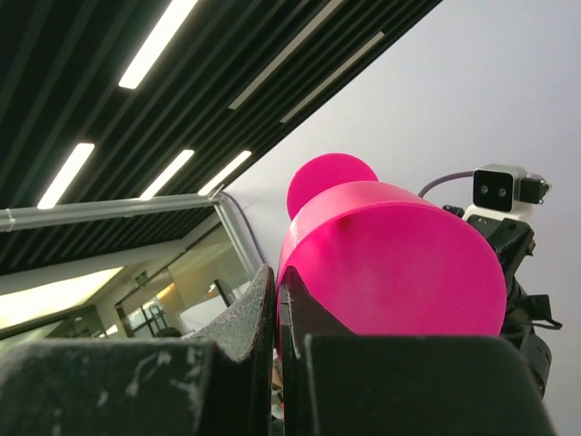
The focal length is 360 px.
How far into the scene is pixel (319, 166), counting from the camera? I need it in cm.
About 26.5 centimetres from the camera.
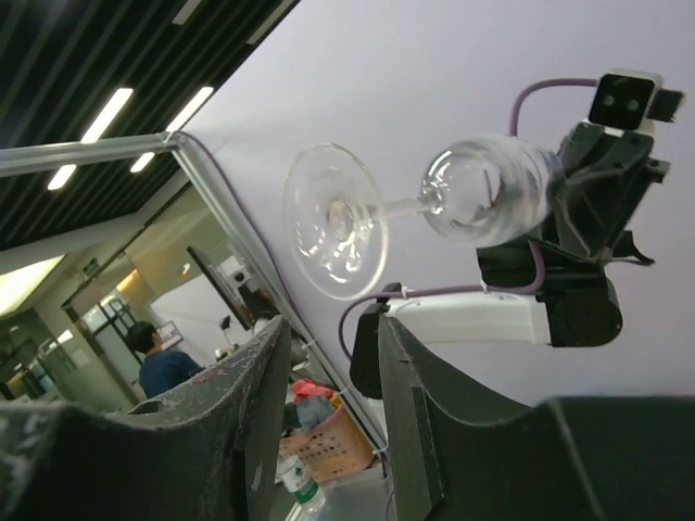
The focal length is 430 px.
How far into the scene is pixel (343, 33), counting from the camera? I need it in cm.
About 74.6 centimetres from the camera.
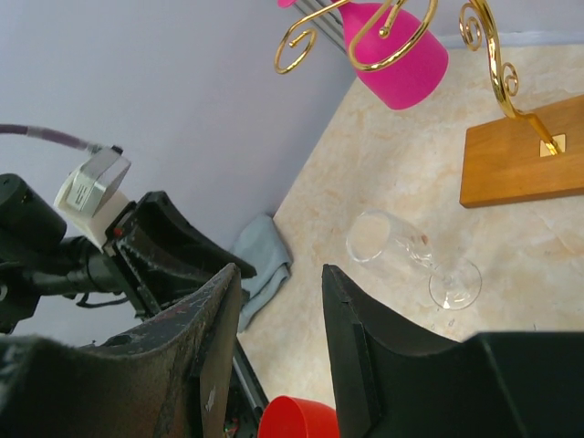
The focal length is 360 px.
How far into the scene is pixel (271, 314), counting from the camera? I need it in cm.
About 72.9 centimetres from the camera.
